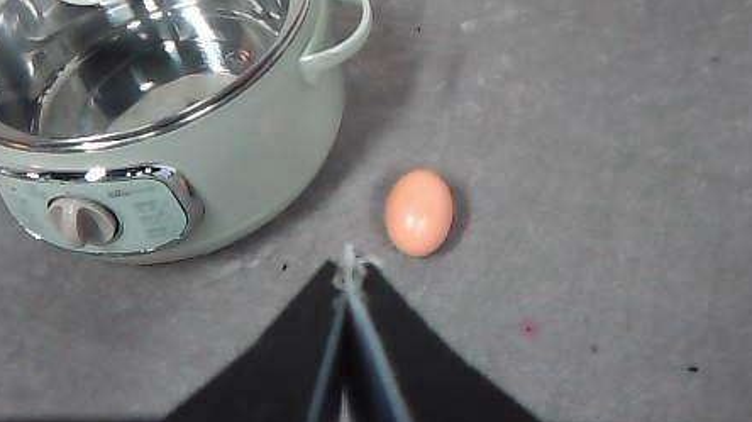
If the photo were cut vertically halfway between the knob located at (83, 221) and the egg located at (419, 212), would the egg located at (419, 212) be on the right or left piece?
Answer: right
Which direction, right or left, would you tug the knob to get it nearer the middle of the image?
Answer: right
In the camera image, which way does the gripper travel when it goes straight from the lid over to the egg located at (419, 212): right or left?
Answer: right
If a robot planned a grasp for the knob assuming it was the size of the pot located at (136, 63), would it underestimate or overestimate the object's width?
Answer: overestimate
